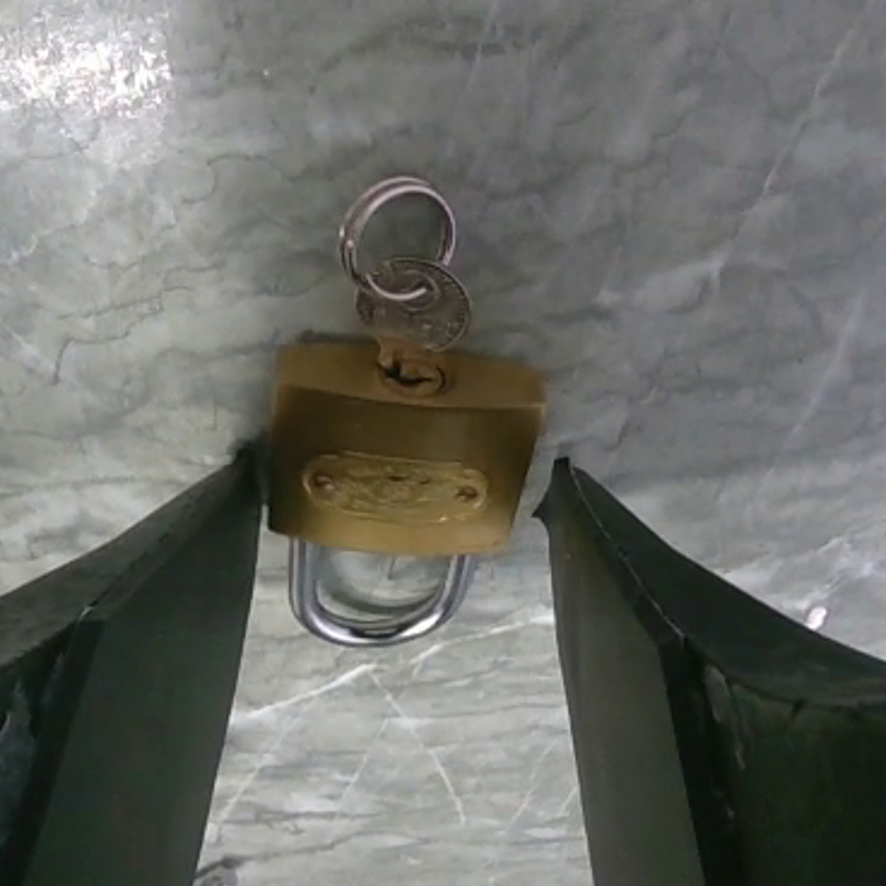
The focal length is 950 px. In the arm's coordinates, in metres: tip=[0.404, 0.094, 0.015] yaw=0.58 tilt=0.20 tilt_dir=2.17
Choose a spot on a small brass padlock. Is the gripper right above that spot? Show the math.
Small brass padlock: at (403, 439)
Where the gripper would land: (400, 480)
Offset right in the image ≈ 0.001 m
Offset up in the image ≈ 0.018 m
Image right, in the arm's axes = (cos(yaw), sin(yaw)) = (cos(0.58), sin(0.58)) = (0.836, 0.548)
Image up, in the arm's axes = (-sin(yaw), cos(yaw)) = (-0.548, 0.836)
Move = offset right × image right + offset up × image up = 0.001 × (0.836, 0.548) + 0.018 × (-0.548, 0.836) = (-0.009, 0.016) m
Target = tip + move = (0.404, 0.094) + (-0.009, 0.016) = (0.395, 0.110) m
Length of the move = √((-0.009)² + 0.016²) = 0.018 m
Lined up (within 0.02 m)? 0.018 < 0.02, so yes
